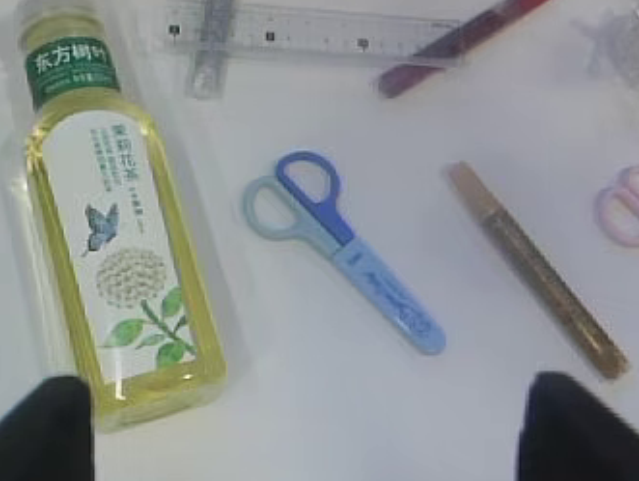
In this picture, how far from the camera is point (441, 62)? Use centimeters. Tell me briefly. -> 50.9 cm or so.
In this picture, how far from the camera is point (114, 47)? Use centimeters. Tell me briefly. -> 48.7 cm or so.
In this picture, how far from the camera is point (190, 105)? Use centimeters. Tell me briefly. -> 48.4 cm or so.
